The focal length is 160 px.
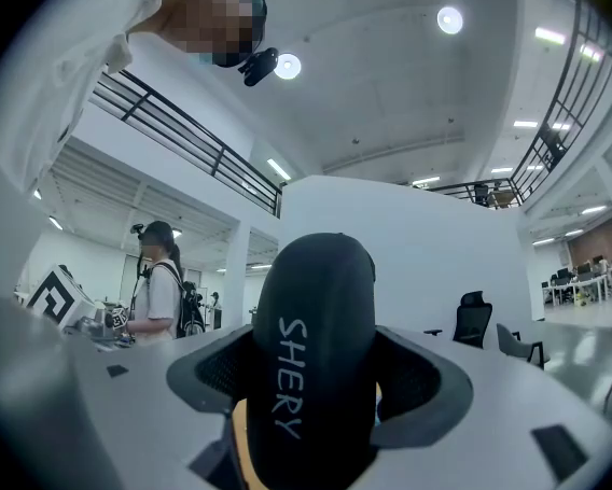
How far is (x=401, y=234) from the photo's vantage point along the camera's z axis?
2004 mm

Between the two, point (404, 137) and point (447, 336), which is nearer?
point (447, 336)

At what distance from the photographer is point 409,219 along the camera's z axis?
2.002m

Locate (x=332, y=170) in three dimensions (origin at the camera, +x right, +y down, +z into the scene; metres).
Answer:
(0.938, -2.721, 5.581)

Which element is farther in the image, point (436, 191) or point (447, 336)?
point (436, 191)

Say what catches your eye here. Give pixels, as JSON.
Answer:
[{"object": "case", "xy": [311, 368]}]

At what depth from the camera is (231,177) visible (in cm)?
265.1

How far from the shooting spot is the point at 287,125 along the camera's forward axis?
3.950m

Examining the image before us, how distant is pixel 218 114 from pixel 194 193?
79.08 inches

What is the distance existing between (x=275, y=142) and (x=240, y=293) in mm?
3513

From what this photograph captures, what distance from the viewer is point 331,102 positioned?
10.973 ft

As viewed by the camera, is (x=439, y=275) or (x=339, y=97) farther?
(x=339, y=97)

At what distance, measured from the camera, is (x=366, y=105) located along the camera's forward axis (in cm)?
327.4

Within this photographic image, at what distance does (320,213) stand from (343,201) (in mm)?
423

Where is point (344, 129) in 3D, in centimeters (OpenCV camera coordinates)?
(106.6, -336.4, 407.8)

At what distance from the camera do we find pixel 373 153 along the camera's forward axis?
474.1 centimetres

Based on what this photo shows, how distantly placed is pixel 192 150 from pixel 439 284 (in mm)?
3931

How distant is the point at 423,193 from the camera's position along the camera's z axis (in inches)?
78.90
